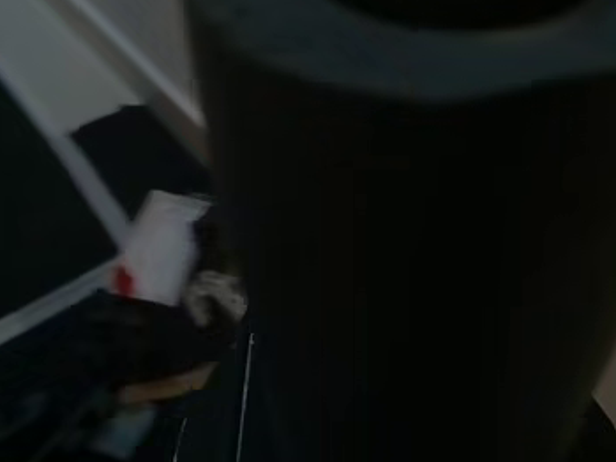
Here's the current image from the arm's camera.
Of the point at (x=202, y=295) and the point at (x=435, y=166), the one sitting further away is the point at (x=202, y=295).
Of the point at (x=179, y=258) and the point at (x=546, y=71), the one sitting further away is the point at (x=179, y=258).
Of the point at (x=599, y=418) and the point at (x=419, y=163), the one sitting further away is the point at (x=599, y=418).
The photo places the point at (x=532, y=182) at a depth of 43 mm.
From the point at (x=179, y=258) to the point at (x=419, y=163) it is 965 mm.
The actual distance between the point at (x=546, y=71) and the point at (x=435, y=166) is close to 8 mm.
